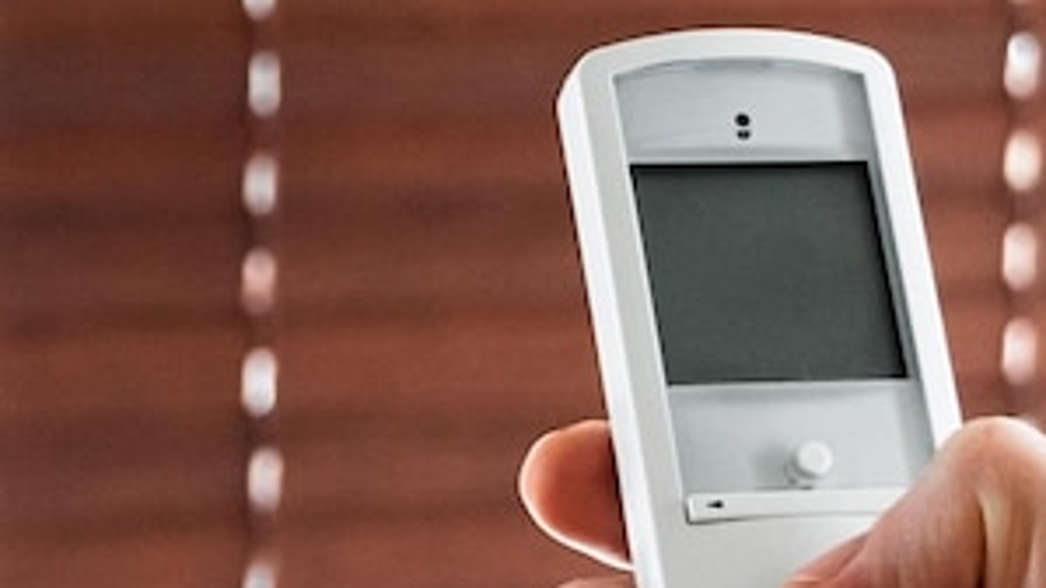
Not the length, the width: how wide is the gray lcd screen at pixel x=767, y=271, in inches? Use a full sentence. Edge to edge, the gray lcd screen at pixel x=767, y=271 spans 1.4 in.
what depth is the white remote control at pixel x=771, y=484 at
(Unit: inches) Use a full sentence. The white remote control at pixel x=771, y=484 is at a depth of 24.3 in.
